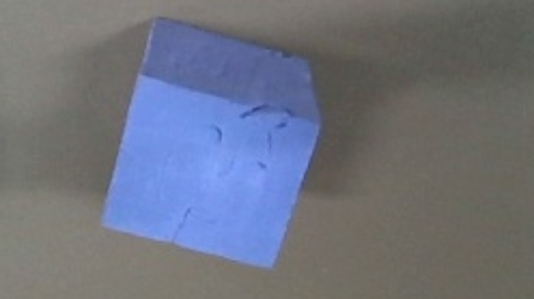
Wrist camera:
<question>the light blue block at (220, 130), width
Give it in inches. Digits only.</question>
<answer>2.4</answer>
